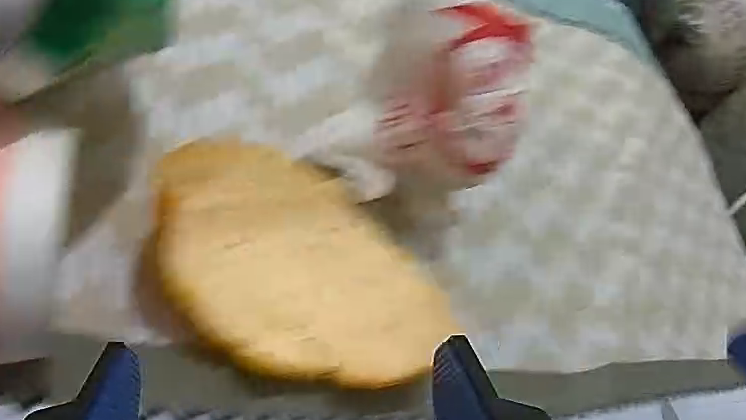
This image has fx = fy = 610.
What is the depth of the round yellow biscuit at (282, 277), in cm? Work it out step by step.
True span ≈ 8.6 cm
Edge pixels: (166, 154), (387, 389)
Span in the image = √((387 − 166)² + (389 − 154)²) = 323 px
Depth = focal length × true span ÷ span in the image = 610 × 8.6 ÷ 323 = 16.2 cm
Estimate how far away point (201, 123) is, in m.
0.201
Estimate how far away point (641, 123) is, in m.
0.387
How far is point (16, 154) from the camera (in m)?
0.109
